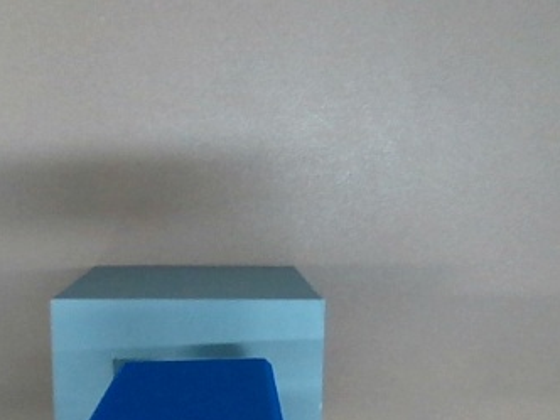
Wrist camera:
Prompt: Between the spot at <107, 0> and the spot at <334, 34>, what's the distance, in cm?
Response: I get 10 cm.

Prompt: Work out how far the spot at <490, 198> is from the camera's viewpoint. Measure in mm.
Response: It's about 301 mm away.

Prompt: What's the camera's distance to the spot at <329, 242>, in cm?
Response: I'd estimate 29 cm.

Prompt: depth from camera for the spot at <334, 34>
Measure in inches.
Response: The spot at <334, 34> sits about 11 in away.

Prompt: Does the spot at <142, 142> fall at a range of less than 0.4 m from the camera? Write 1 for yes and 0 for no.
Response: 1

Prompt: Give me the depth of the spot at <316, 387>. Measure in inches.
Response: Looks like 9 in.

